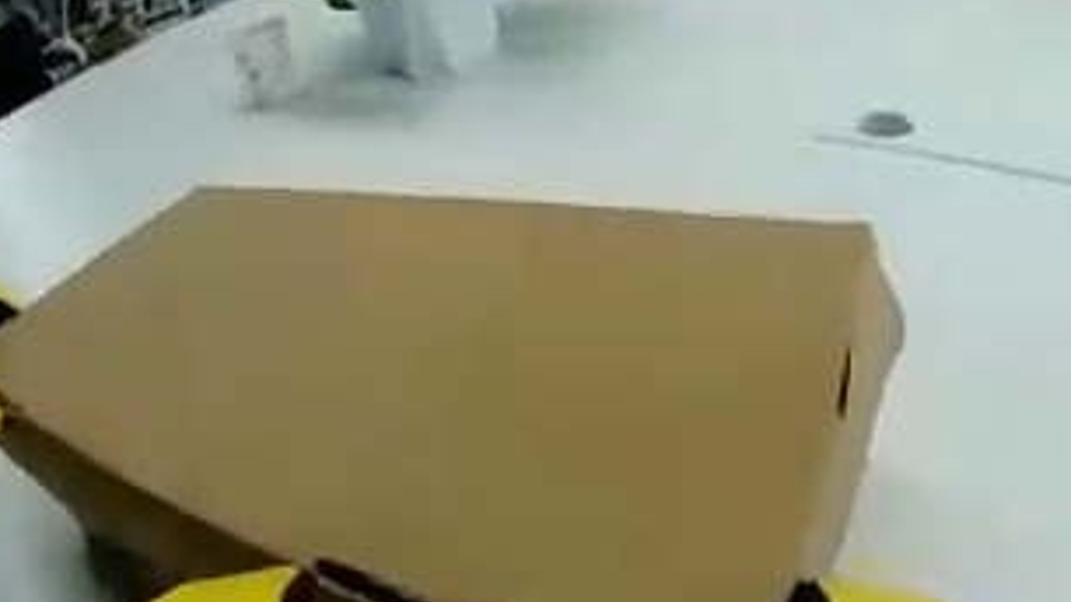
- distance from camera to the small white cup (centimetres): 74.1
